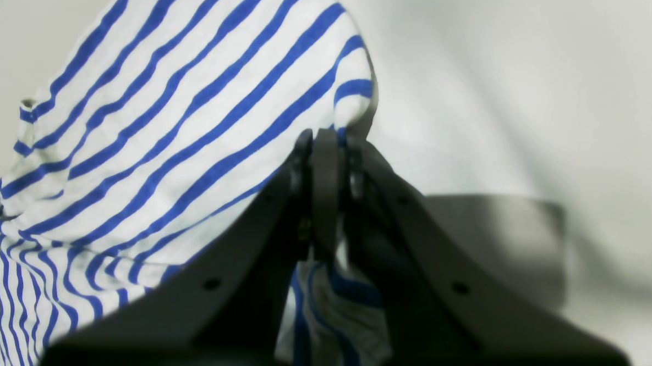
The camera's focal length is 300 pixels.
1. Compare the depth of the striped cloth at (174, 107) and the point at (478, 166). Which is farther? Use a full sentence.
Looking at the striped cloth at (174, 107) and the point at (478, 166), the one further back is the striped cloth at (174, 107).
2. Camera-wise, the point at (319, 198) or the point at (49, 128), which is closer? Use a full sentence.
Of the point at (319, 198) and the point at (49, 128), the shallower in depth is the point at (319, 198).
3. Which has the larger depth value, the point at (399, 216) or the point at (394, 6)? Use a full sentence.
Seen from the camera, of the point at (399, 216) and the point at (394, 6) the further one is the point at (394, 6).
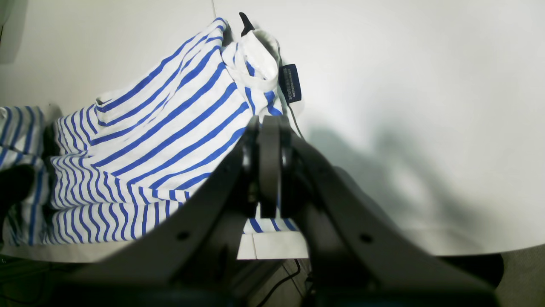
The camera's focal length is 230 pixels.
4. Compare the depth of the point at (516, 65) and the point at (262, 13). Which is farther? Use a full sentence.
Looking at the point at (516, 65) and the point at (262, 13), the one further back is the point at (262, 13).
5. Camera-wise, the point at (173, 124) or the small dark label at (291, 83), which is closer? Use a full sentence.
Of the point at (173, 124) and the small dark label at (291, 83), the shallower in depth is the small dark label at (291, 83).
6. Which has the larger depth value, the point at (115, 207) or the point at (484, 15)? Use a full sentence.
Seen from the camera, of the point at (115, 207) and the point at (484, 15) the further one is the point at (115, 207).
